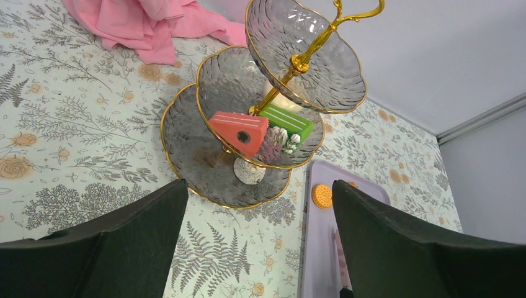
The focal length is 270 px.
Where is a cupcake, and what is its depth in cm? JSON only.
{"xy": [249, 172], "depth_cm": 44.2}
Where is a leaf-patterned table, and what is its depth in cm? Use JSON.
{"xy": [62, 155], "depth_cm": 34.8}
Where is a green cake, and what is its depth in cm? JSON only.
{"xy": [286, 121], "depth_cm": 36.1}
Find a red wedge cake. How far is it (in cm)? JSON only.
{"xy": [239, 131], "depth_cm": 32.4}
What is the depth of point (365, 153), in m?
0.662
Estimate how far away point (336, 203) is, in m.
0.142
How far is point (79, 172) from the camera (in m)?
0.349
